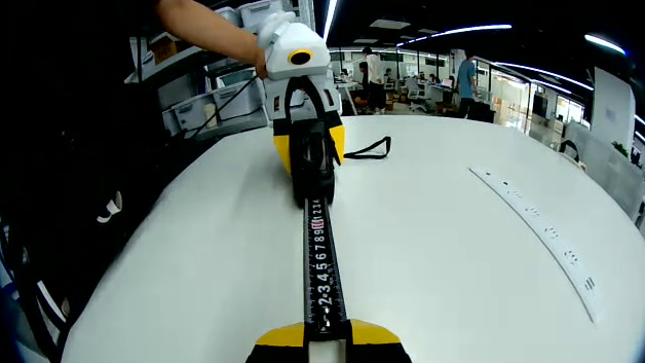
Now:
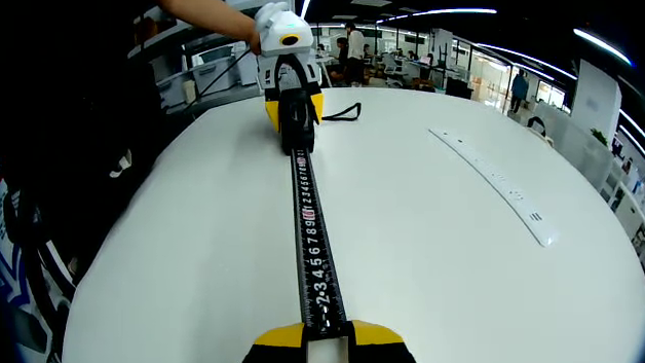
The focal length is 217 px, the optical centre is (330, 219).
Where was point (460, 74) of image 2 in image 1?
[482, 96]
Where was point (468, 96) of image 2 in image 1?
[491, 118]
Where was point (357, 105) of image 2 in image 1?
[387, 139]
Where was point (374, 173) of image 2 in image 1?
[409, 237]
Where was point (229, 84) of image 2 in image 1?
[250, 109]
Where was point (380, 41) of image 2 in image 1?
[402, 65]
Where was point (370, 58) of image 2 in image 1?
[393, 82]
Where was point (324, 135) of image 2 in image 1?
[346, 177]
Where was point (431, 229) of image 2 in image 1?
[479, 324]
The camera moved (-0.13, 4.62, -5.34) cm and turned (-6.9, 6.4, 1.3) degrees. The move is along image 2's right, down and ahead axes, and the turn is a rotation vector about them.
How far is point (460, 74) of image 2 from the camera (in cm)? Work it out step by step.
In image 1: (482, 96)
Lens distortion: too large to triangulate
Depth by eye ≈ 366.0 cm
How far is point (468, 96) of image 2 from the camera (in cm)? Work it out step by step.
In image 1: (491, 118)
Lens distortion: too large to triangulate
Depth by eye ≈ 339.6 cm
